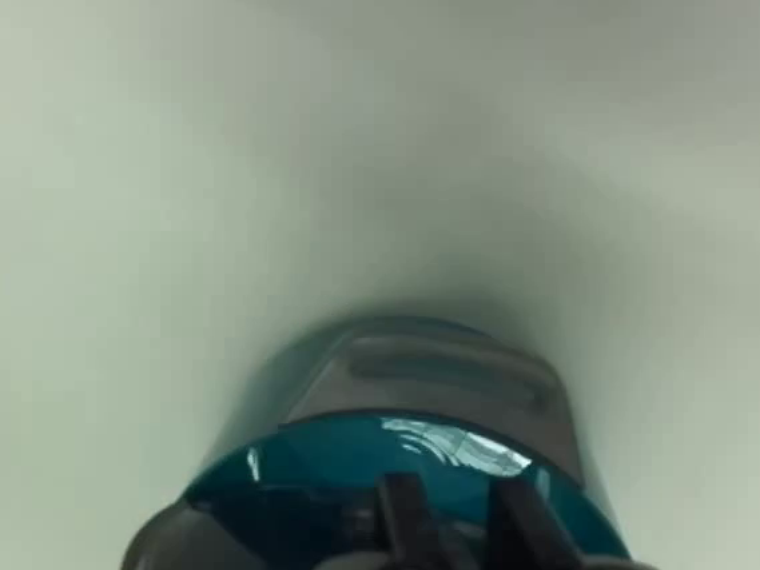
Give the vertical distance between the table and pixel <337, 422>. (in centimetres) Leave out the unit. 9.3
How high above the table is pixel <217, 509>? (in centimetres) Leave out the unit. 10.0
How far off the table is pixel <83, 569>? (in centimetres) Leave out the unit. 0.0
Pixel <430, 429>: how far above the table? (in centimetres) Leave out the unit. 9.2
